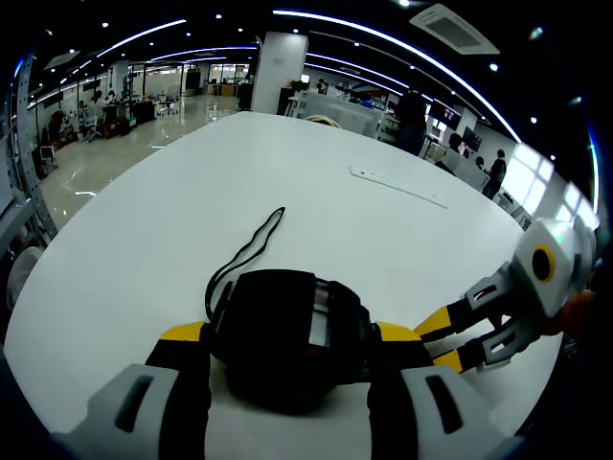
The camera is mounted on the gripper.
depth to the spot at (199, 111): 3832 millimeters
depth at the spot at (217, 288): 160 millimeters
the spot at (147, 304) z distance from camera: 127 millimeters
